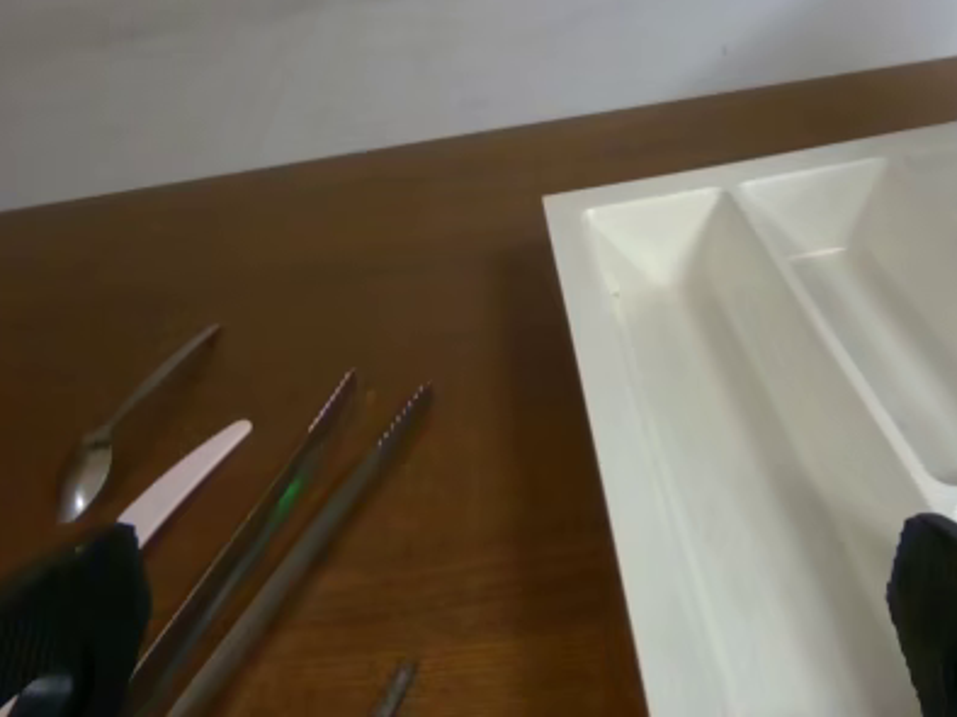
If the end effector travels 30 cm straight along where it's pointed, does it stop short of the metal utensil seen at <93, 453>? no
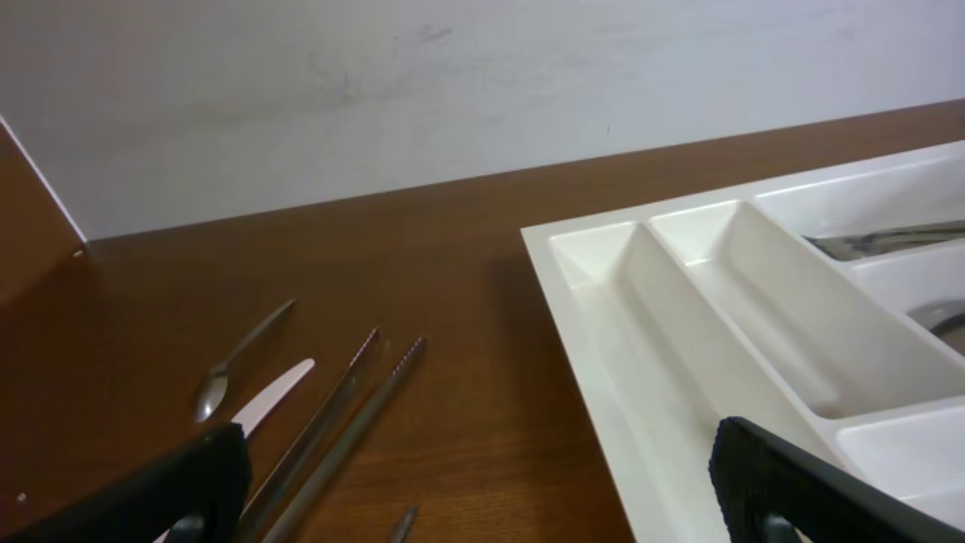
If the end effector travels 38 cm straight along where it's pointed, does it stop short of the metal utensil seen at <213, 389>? no
